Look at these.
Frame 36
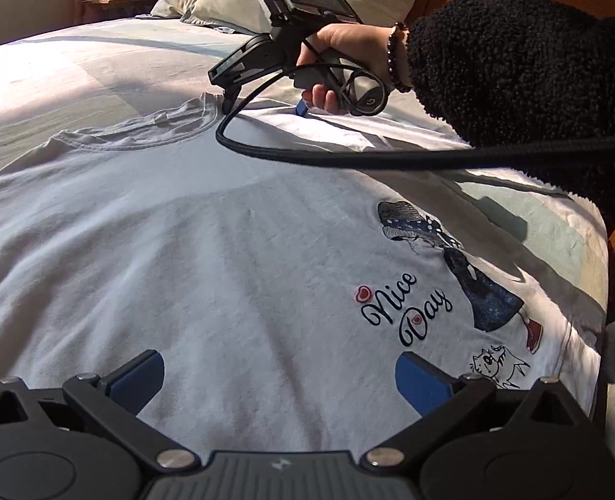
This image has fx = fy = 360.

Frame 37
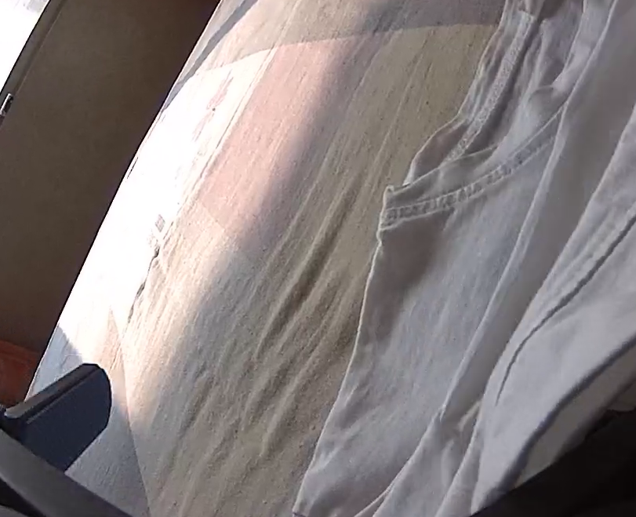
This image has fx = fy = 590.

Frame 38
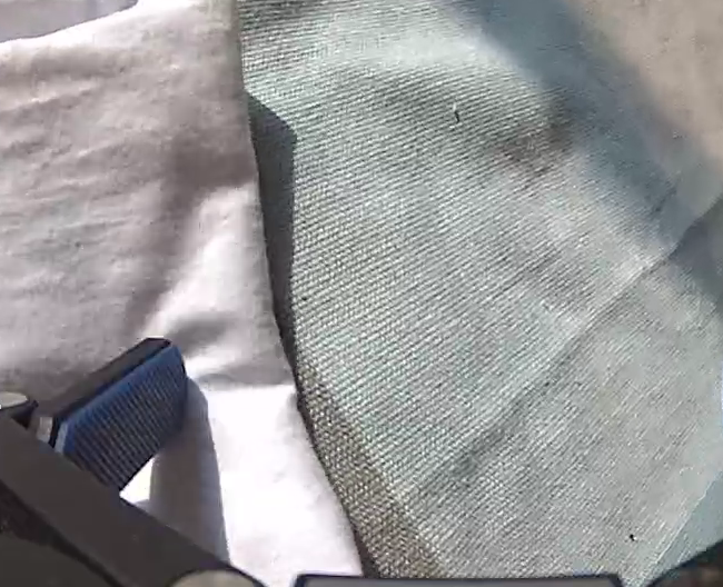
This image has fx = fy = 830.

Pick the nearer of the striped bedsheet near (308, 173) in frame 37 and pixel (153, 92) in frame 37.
The striped bedsheet near (308, 173) in frame 37 is nearer the lens.
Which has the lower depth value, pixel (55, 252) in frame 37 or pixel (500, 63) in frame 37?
Pixel (500, 63) in frame 37.
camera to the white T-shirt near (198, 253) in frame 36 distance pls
Maybe 0.225 m.
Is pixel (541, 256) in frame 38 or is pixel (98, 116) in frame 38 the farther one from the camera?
That would be pixel (541, 256) in frame 38.
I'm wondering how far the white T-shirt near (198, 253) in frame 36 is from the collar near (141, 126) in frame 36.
It's about 0.207 m.
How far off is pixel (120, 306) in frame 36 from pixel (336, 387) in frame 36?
I get 0.129 m.
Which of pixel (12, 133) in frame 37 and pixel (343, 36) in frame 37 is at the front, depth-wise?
Going with pixel (343, 36) in frame 37.
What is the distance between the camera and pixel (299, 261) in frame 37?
Its depth is about 0.316 m.
